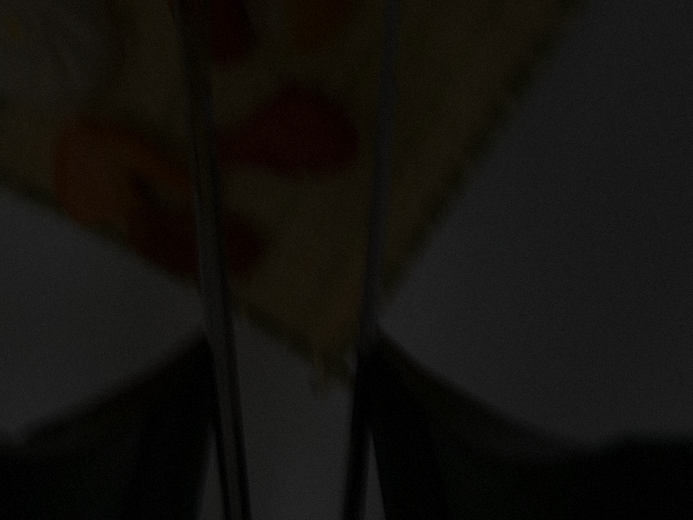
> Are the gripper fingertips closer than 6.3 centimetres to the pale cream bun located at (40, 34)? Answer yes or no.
No.
